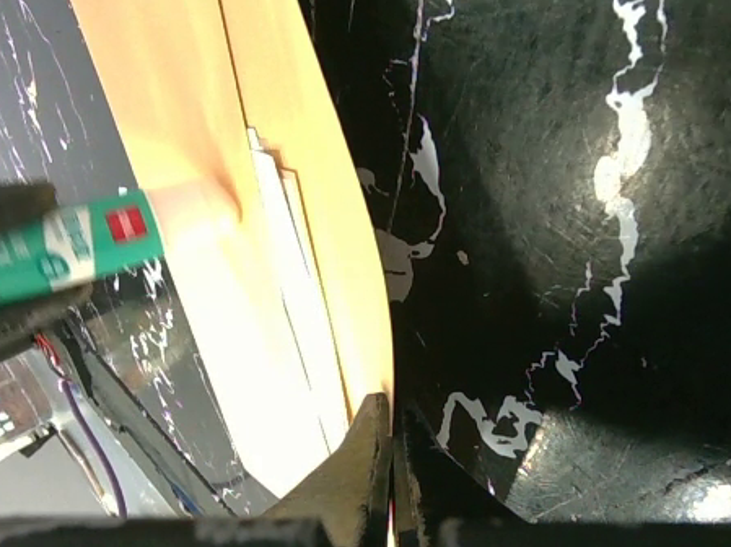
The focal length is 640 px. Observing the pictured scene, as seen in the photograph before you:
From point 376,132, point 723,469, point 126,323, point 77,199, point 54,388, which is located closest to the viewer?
point 723,469

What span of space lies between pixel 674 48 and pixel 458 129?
1.54 inches

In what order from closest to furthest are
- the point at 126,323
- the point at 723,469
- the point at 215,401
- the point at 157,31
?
the point at 723,469, the point at 157,31, the point at 215,401, the point at 126,323

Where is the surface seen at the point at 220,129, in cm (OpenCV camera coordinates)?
(-3.7, -3.7, 17.1)

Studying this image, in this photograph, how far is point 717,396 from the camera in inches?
3.59

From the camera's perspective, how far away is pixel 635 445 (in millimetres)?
108

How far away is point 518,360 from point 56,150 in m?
0.26

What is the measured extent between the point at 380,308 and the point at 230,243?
7.1 cm

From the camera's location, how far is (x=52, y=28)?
0.773 feet

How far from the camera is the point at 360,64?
0.12 metres

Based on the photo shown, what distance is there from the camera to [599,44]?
0.08 m

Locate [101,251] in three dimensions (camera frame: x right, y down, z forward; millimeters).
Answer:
(-67, -5, 165)

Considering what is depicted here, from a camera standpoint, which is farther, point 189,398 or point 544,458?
point 189,398

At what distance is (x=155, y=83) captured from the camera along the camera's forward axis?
190 mm

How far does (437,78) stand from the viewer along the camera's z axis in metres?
0.11

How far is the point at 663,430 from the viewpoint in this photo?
10.2cm

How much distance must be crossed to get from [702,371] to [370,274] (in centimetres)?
7.1

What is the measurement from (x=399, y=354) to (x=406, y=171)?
4.9 cm

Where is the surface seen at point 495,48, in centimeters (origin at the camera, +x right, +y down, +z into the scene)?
(2.0, -3.4, 9.7)

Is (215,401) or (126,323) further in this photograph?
(126,323)

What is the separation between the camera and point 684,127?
8.0cm

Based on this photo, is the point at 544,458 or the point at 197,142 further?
the point at 197,142

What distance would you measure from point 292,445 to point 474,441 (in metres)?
0.10
